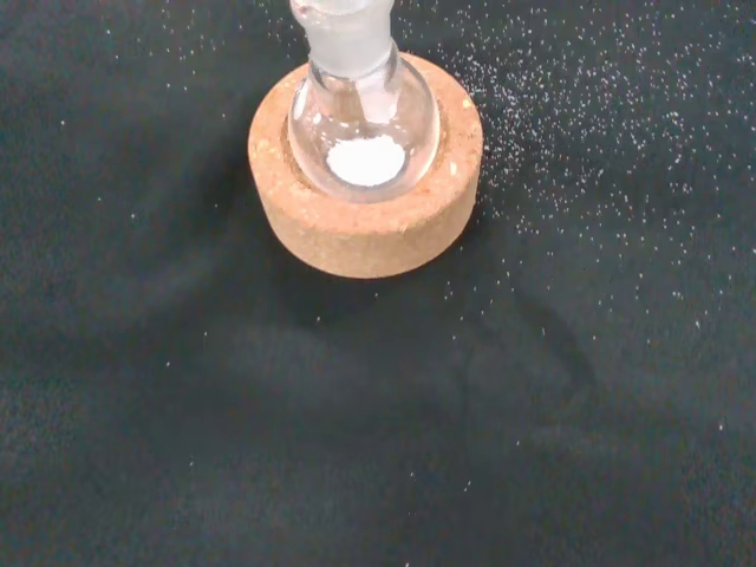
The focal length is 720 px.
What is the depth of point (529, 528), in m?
0.210
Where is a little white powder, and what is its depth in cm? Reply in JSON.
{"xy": [366, 162], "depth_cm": 22.9}
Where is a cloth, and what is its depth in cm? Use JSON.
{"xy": [528, 401], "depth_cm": 22.7}
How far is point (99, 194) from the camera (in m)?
0.267
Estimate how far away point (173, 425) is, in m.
0.227
